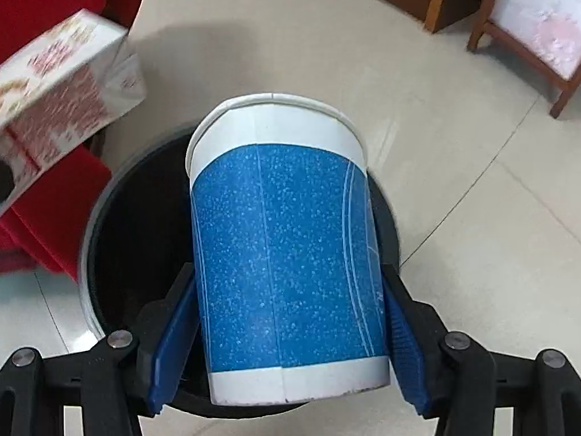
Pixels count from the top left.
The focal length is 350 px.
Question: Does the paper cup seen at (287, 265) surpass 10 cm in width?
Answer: No.

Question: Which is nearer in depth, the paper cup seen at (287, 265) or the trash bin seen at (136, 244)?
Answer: The paper cup.

